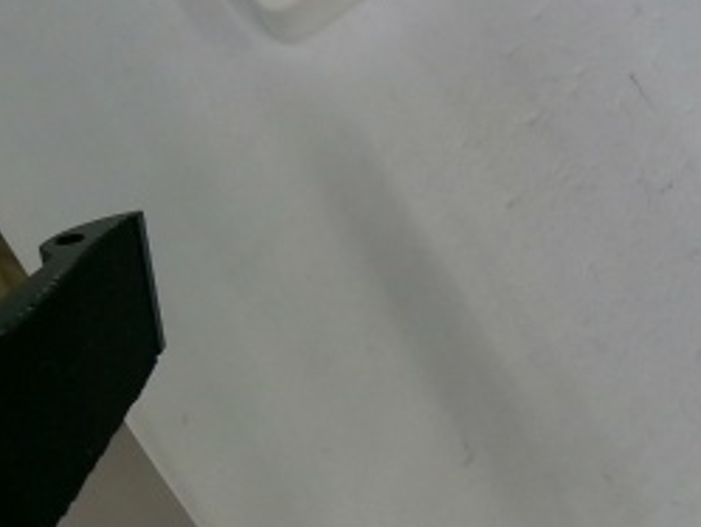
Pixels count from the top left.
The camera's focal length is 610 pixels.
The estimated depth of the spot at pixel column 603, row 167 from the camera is 22.8 cm.
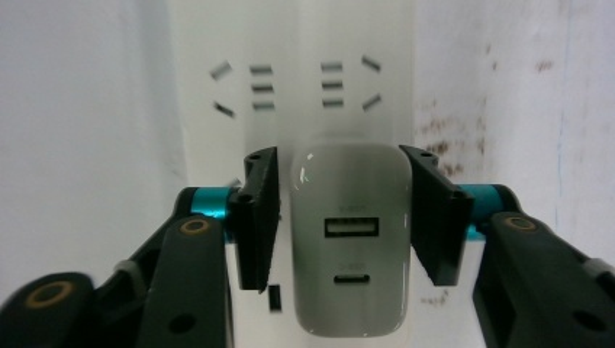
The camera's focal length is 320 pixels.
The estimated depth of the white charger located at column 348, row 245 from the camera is 8.5 cm.
